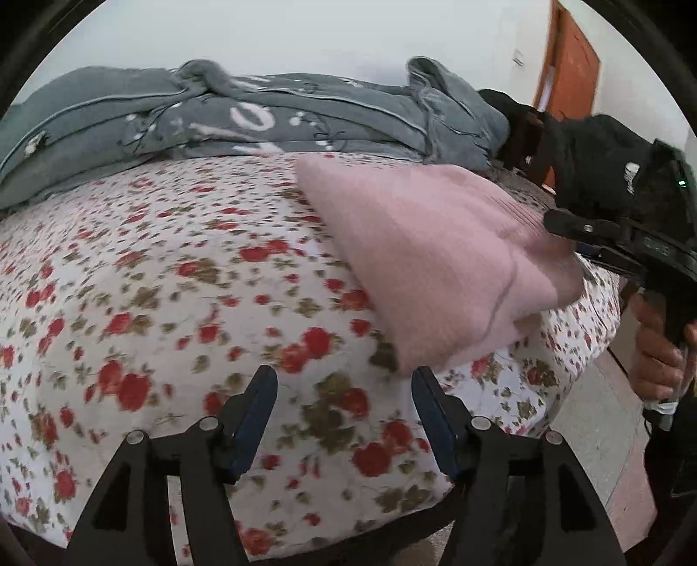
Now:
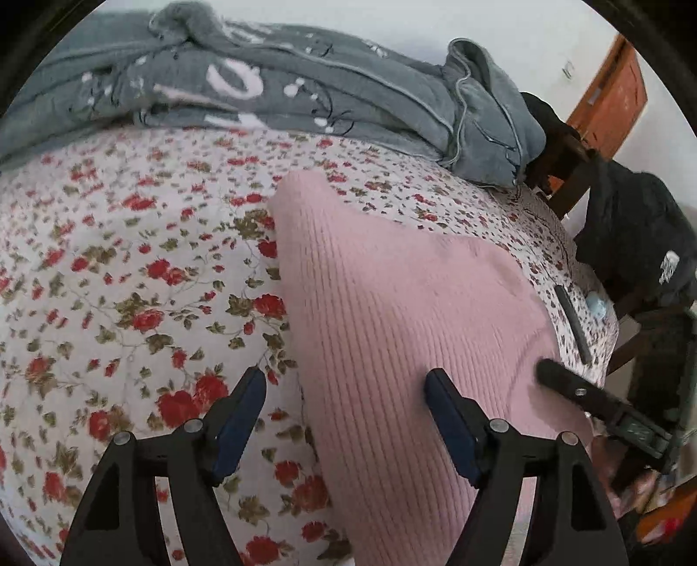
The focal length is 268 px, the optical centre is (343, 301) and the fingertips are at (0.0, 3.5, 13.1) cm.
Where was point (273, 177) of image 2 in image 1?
[296, 174]
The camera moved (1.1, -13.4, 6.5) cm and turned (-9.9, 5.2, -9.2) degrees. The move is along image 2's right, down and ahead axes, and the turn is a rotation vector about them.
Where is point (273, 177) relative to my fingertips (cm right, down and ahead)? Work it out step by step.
Same point in image 1: (296, 174)
Lens distortion: too large to triangulate
Depth ≈ 27.8 cm
Right of the camera ≈ -8.1 cm
Down from the camera ≈ -14.3 cm
Offset = (right, down, depth) - fingertips = (-8.1, -14.3, 27.8) - (0.0, 3.5, 13.1) = (-8.1, -17.8, 14.7) cm
Between the fingers? no
